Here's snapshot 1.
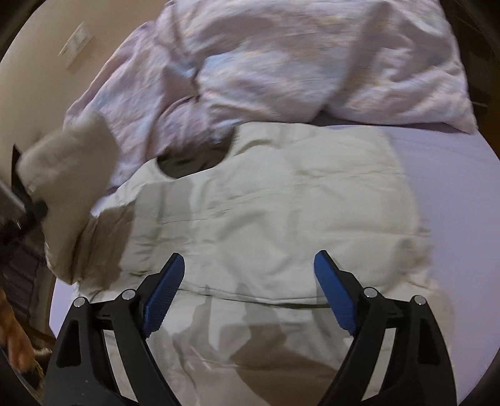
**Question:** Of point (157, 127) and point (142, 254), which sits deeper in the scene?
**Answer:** point (157, 127)

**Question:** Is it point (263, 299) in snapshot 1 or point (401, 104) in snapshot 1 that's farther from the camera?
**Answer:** point (401, 104) in snapshot 1

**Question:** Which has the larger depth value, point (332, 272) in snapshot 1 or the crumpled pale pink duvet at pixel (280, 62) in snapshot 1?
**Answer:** the crumpled pale pink duvet at pixel (280, 62) in snapshot 1

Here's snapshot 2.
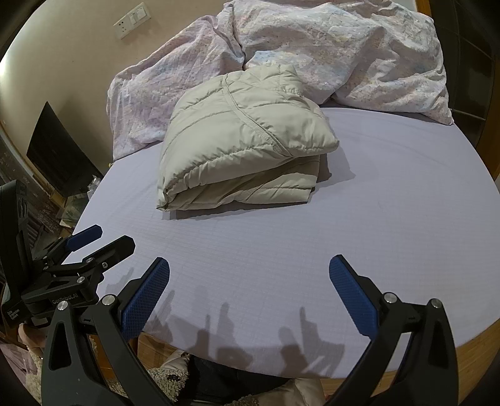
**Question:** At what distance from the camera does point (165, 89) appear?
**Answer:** 18.2 inches

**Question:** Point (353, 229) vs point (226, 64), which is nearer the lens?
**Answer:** point (353, 229)

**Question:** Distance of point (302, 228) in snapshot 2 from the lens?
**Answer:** 10.0 inches

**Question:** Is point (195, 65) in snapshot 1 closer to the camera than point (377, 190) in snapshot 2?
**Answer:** no

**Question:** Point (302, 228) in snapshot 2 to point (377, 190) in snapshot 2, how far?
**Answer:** 5.4 inches

